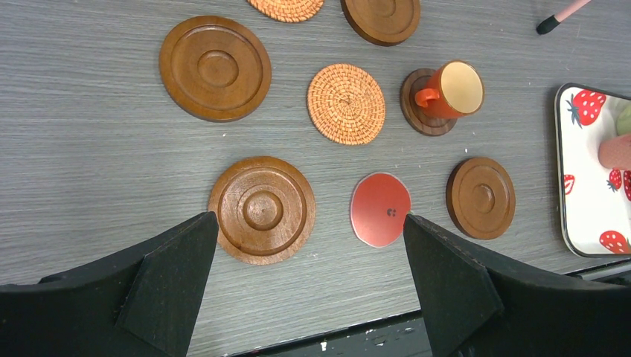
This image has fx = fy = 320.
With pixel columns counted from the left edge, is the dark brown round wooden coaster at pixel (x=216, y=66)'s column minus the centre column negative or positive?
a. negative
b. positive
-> a
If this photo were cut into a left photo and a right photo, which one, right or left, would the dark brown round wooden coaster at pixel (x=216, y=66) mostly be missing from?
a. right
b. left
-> a
